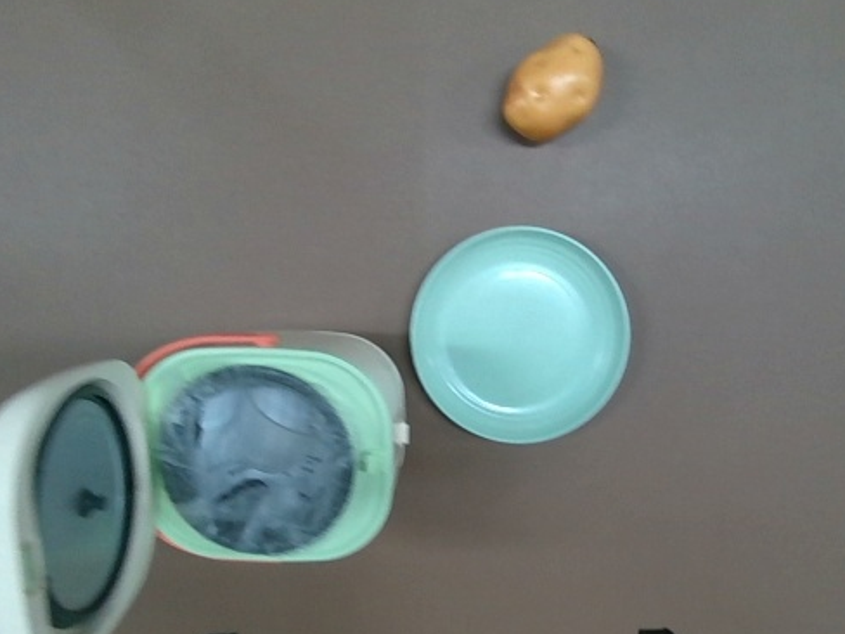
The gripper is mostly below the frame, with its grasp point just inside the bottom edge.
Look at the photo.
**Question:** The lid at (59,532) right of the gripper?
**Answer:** No

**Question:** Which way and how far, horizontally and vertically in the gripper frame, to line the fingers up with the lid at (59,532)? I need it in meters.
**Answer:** 0.236 left, 0.054 down

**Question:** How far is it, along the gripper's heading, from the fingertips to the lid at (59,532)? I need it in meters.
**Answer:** 0.216

